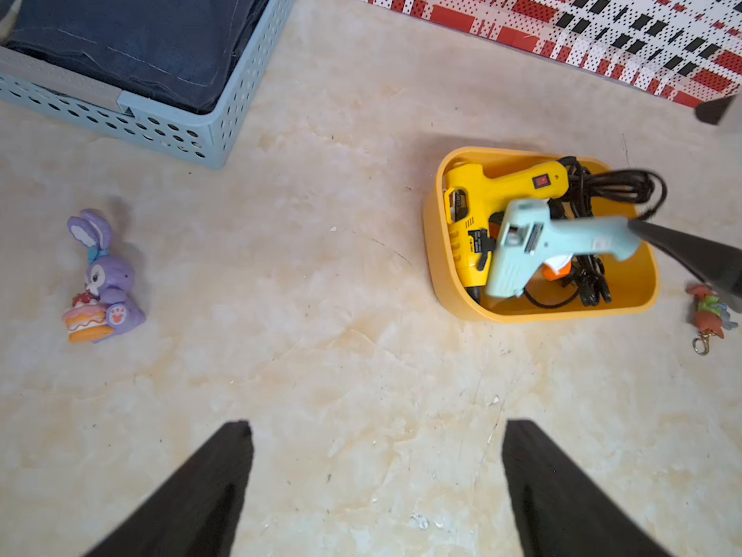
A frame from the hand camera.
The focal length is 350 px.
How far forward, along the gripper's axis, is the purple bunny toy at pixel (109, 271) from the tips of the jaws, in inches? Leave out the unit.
6.0
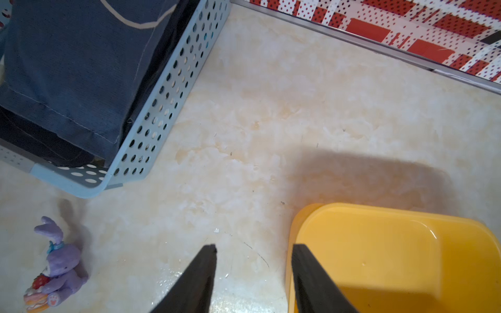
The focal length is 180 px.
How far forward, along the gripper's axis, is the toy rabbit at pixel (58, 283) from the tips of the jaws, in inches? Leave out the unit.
2.0
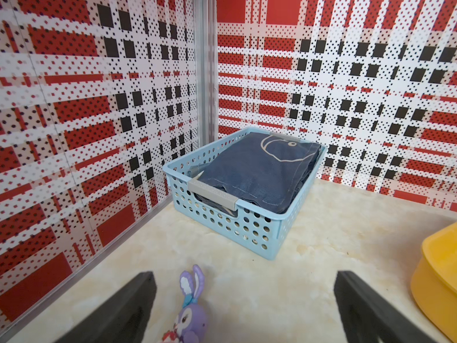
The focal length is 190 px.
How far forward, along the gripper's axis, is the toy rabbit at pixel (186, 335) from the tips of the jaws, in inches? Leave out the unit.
1.0
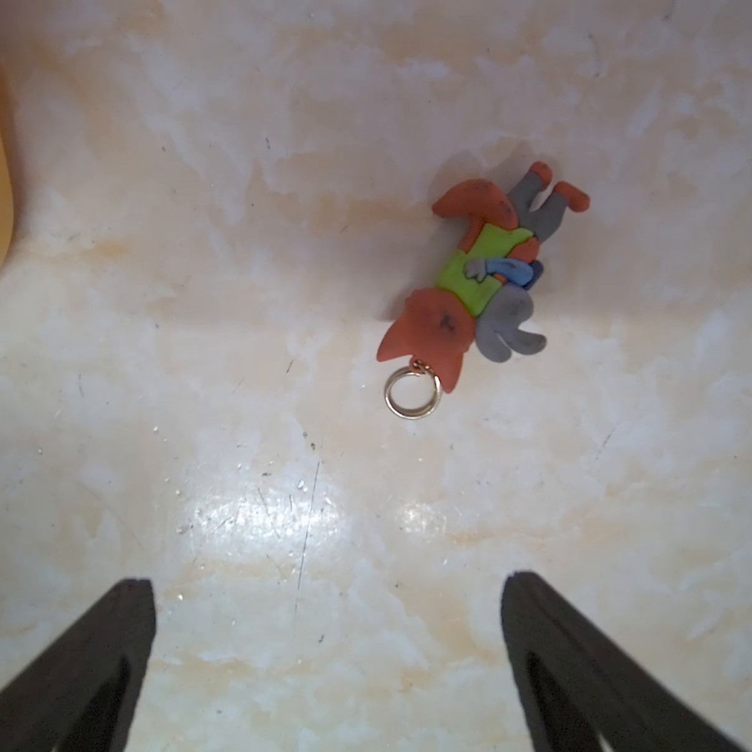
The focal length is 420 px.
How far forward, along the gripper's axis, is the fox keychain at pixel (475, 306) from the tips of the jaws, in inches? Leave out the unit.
3.0
